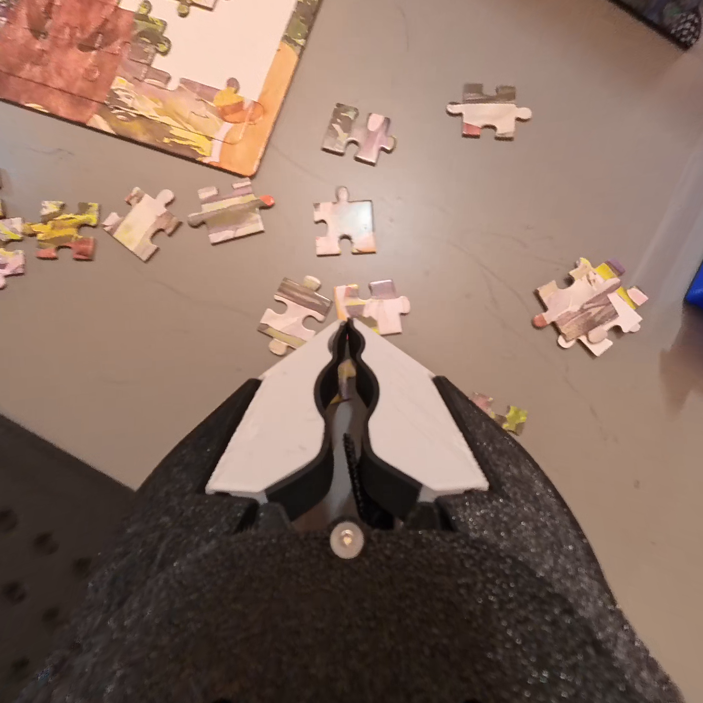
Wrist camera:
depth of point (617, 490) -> 159 mm
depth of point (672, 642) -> 151 mm
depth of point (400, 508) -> 70 mm
